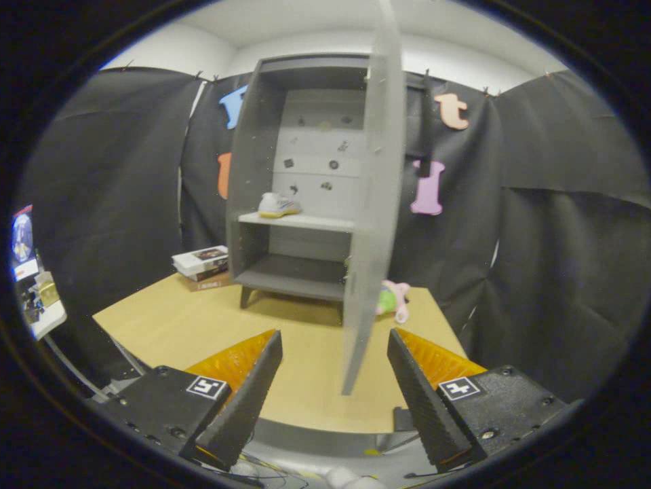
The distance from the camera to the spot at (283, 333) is fifty-six centimetres.
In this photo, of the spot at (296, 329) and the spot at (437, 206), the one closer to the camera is the spot at (296, 329).
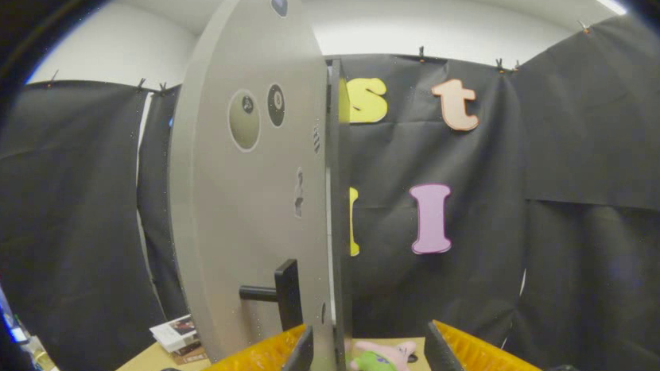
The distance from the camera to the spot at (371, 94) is one hundred three centimetres.
